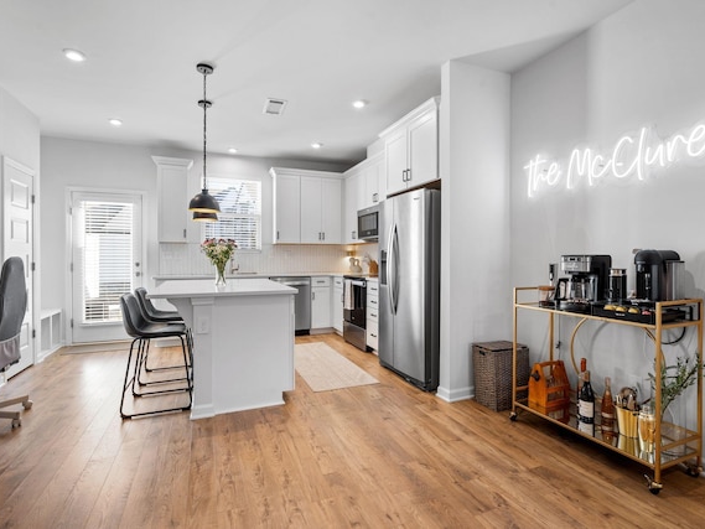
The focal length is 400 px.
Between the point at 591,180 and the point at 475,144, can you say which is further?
the point at 475,144

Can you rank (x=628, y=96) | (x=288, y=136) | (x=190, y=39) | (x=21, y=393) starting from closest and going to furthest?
(x=628, y=96)
(x=190, y=39)
(x=21, y=393)
(x=288, y=136)

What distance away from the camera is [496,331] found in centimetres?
349

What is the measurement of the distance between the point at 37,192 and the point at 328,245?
3911 mm

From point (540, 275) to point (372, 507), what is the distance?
2197mm

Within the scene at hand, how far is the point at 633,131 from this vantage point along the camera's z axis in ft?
8.26

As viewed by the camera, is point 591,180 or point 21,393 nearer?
point 591,180

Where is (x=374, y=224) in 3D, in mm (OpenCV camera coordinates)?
(293, -515, 5229)

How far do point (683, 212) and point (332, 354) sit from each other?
3655 mm

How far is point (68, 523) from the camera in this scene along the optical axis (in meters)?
1.83

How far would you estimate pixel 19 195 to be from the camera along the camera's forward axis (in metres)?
4.25

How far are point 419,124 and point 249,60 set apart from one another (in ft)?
5.13

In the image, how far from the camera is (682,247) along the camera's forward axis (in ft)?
7.42

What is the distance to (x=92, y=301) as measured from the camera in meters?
5.60

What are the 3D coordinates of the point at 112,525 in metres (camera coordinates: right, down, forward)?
(-1.06, 1.15, 1.80)

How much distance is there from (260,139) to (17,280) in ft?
11.1

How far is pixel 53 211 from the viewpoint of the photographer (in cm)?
545

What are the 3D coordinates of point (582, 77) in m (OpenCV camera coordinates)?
(1.66, -1.35, 2.87)

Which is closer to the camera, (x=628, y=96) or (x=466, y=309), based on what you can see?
(x=628, y=96)

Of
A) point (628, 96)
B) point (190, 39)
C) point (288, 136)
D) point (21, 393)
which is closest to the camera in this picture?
point (628, 96)

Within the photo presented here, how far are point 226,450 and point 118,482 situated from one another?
1.88ft

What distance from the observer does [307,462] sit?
7.70 ft

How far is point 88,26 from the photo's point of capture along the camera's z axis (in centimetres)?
287
